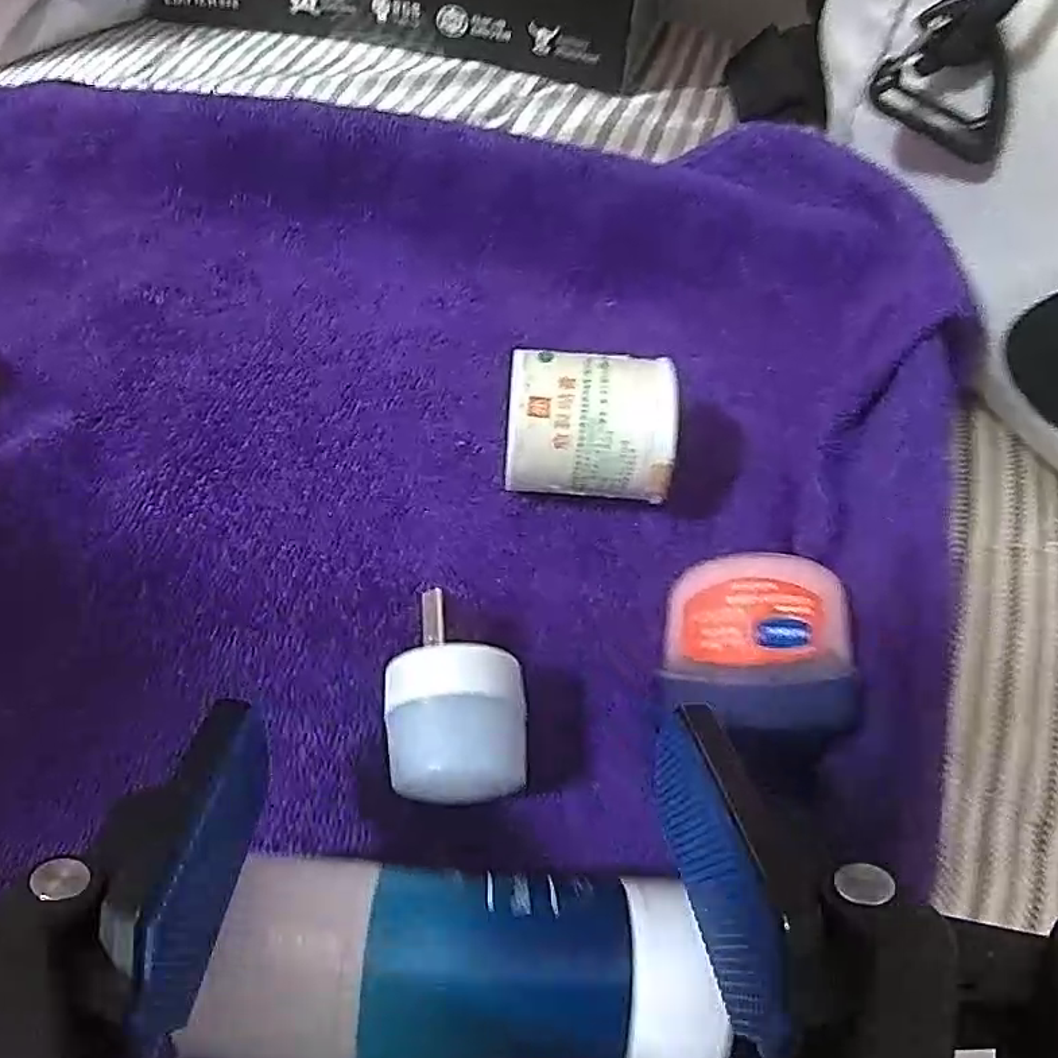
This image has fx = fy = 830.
| the white jar-the bottle closer to camera | the bottle |
| the white jar real width | 32 millimetres |
| the white jar at pixel (x=592, y=423) distance from the bottle at pixel (x=446, y=985) | 101 millimetres |
